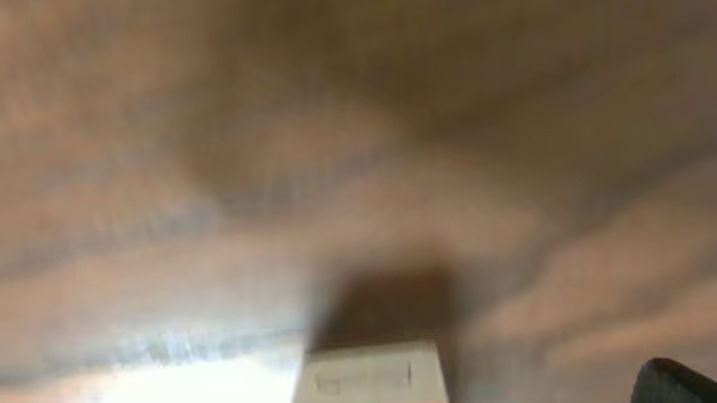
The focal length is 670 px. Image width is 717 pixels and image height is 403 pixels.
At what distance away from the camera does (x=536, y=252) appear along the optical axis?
0.139 meters

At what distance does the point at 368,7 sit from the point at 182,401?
94mm

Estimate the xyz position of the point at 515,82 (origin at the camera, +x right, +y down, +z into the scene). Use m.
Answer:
(0.031, -0.024, 0.134)

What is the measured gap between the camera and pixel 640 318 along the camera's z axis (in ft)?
0.461

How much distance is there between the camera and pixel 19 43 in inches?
5.33

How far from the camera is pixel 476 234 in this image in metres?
0.139

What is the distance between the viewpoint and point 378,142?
136 mm

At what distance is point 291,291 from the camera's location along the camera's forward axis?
0.142m

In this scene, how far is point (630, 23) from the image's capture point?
131 mm

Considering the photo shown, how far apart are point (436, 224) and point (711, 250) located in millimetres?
54

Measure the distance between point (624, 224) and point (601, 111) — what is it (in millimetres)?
23

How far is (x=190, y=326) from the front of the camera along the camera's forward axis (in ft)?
0.472

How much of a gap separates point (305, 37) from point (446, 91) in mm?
30

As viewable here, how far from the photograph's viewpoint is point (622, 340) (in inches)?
5.56

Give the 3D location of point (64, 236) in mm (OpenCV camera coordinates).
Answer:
(-65, 8, 141)

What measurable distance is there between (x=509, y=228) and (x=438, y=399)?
1.47 inches

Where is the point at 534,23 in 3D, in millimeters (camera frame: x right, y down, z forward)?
(34, -35, 132)

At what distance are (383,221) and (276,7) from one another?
0.049 metres
